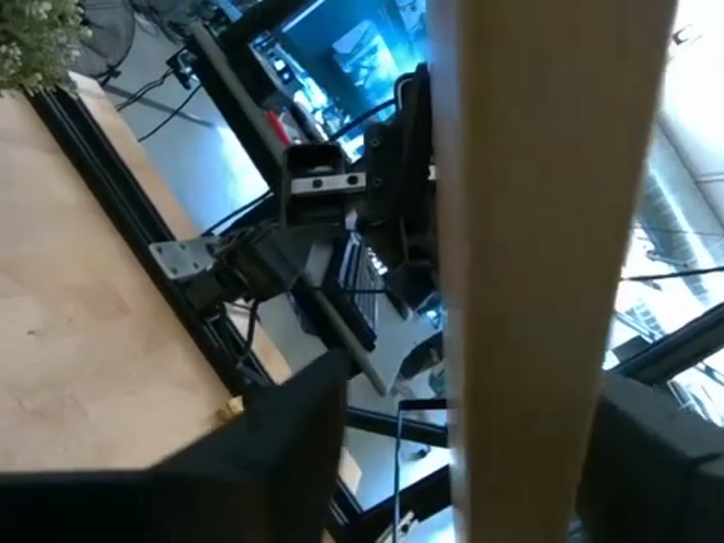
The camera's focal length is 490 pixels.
Tell me the distance from the viewpoint to point (62,190). Report lengths in cm. No need to be exact.
roughly 56 cm

Tell me if point (18,394) is nearer to the camera than 26 cm. Yes or no?
no

What's the depth to point (409,420)? Report lengths in cm. No need to be exact.
roughly 59 cm

Of point (89,64) and point (670,460), which has the smaller depth?
point (670,460)

